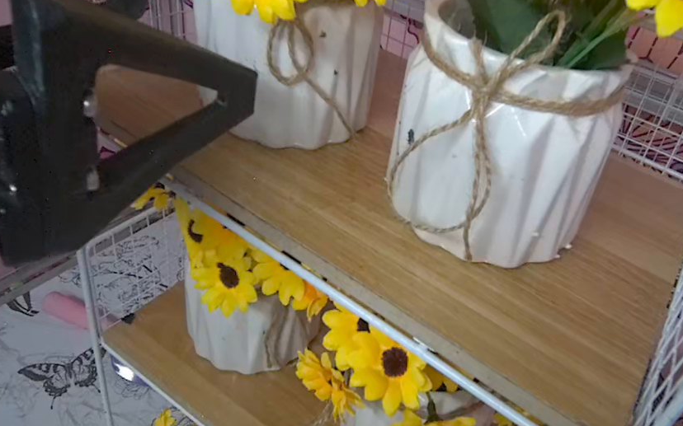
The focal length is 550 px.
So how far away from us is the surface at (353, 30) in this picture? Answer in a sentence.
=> Seen from the camera, the surface at (353, 30) lies at a depth of 24.7 cm.
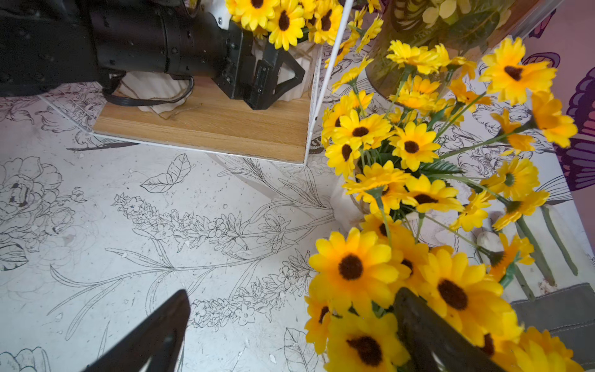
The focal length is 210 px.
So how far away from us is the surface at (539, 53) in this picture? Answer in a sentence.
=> Seen from the camera, the surface at (539, 53) lies at a depth of 40.6 cm.
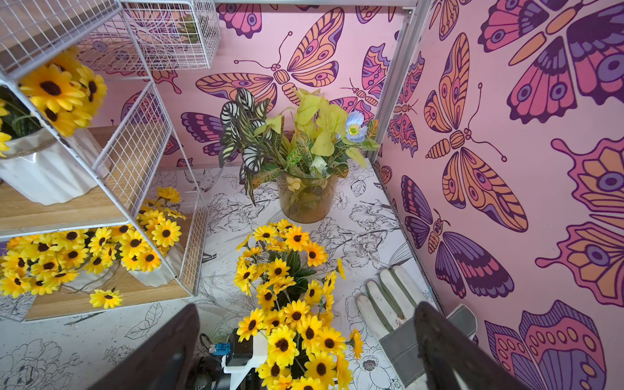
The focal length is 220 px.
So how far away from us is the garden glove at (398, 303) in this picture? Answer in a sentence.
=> Seen from the camera, the garden glove at (398, 303) lies at a depth of 44.3 cm.
